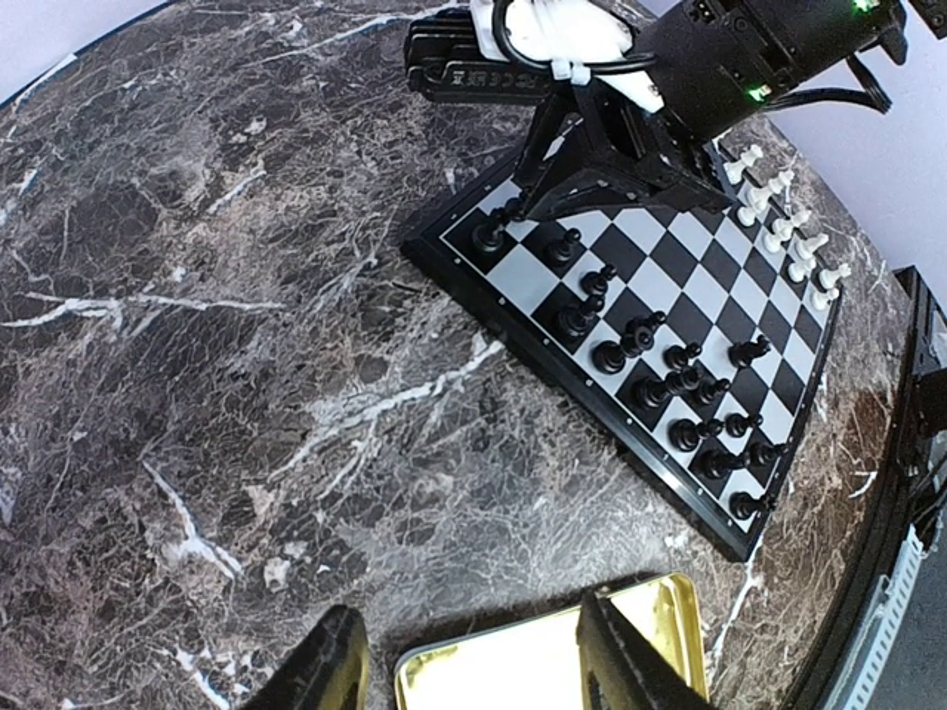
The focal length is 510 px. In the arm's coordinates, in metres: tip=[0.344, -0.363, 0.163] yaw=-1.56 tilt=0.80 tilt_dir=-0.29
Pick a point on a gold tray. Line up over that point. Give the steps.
Gold tray: pixel (514, 666)
Going straight down, the gripper lands at: (383, 569)
Gap right in the image ≈ 0.065 m
Gap up in the image ≈ -0.054 m
Image right, in the arm's axes = (cos(yaw), sin(yaw)) = (cos(-1.56), sin(-1.56)) = (0.011, -1.000)
Image up, in the arm's axes = (-sin(yaw), cos(yaw)) = (1.000, 0.011)
Move = gap right × image right + gap up × image up = 0.065 × (0.011, -1.000) + (-0.054) × (1.000, 0.011) = (-0.053, -0.066) m
Goal = tip + move = (0.344, -0.363) + (-0.053, -0.066) = (0.291, -0.429) m
Distance to move = √((-0.053)² + (-0.066)²) = 0.085 m
Lined up already (within 0.02 m)? 0.085 ≥ 0.02, so no
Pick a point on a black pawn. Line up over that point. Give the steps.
Black pawn: pixel (745, 354)
Going straight down, the gripper lands at: (383, 569)
Gap right in the image ≈ 0.223 m
Gap up in the image ≈ 0.118 m
Image right, in the arm's axes = (cos(yaw), sin(yaw)) = (cos(-1.56), sin(-1.56)) = (0.011, -1.000)
Image up, in the arm's axes = (-sin(yaw), cos(yaw)) = (1.000, 0.011)
Move = gap right × image right + gap up × image up = 0.223 × (0.011, -1.000) + 0.118 × (1.000, 0.011) = (0.120, -0.222) m
Goal = tip + move = (0.344, -0.363) + (0.120, -0.222) = (0.464, -0.585) m
Distance to move = √(0.120² + (-0.222)²) = 0.252 m
Lined up already (within 0.02 m)? 0.252 ≥ 0.02, so no
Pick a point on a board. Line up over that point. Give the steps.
Board: pixel (699, 266)
Going straight down, the gripper lands at: (383, 569)
Gap right in the image ≈ 0.202 m
Gap up in the image ≈ 0.180 m
Image right, in the arm's axes = (cos(yaw), sin(yaw)) = (cos(-1.56), sin(-1.56)) = (0.011, -1.000)
Image up, in the arm's axes = (-sin(yaw), cos(yaw)) = (1.000, 0.011)
Move = gap right × image right + gap up × image up = 0.202 × (0.011, -1.000) + 0.180 × (1.000, 0.011) = (0.182, -0.200) m
Goal = tip + move = (0.344, -0.363) + (0.182, -0.200) = (0.526, -0.563) m
Distance to move = √(0.182² + (-0.200)²) = 0.270 m
Lined up already (within 0.02 m)? 0.270 ≥ 0.02, so no
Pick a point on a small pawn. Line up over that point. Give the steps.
Small pawn: pixel (830, 280)
Going straight down, the gripper lands at: (383, 569)
Gap right in the image ≈ 0.360 m
Gap up in the image ≈ 0.195 m
Image right, in the arm's axes = (cos(yaw), sin(yaw)) = (cos(-1.56), sin(-1.56)) = (0.011, -1.000)
Image up, in the arm's axes = (-sin(yaw), cos(yaw)) = (1.000, 0.011)
Move = gap right × image right + gap up × image up = 0.360 × (0.011, -1.000) + 0.195 × (1.000, 0.011) = (0.199, -0.358) m
Goal = tip + move = (0.344, -0.363) + (0.199, -0.358) = (0.543, -0.721) m
Distance to move = √(0.199² + (-0.358)²) = 0.410 m
Lined up already (within 0.02 m)? 0.410 ≥ 0.02, so no
